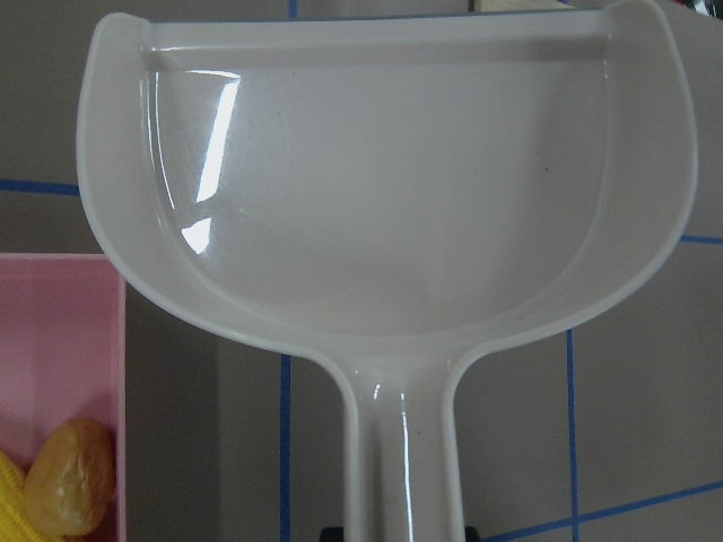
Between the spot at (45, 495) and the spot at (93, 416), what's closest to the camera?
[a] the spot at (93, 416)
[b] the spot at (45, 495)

[b]

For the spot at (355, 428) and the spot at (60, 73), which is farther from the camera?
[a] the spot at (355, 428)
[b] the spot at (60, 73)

[b]

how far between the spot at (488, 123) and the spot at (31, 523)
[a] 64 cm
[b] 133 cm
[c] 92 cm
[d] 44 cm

[d]

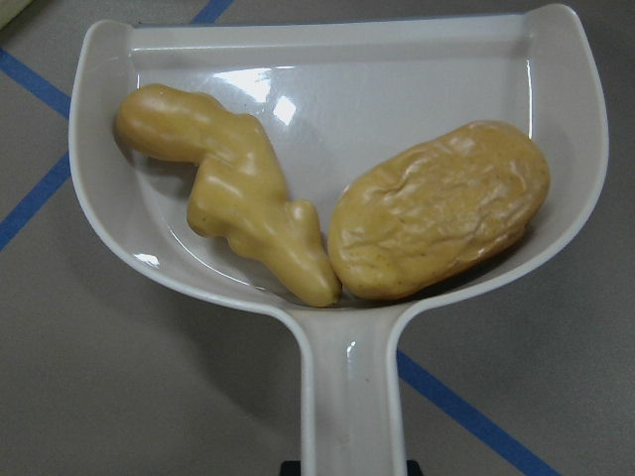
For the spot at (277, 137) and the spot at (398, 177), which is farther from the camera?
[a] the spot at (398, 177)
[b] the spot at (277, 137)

[b]

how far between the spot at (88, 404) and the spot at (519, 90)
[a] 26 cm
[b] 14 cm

[a]

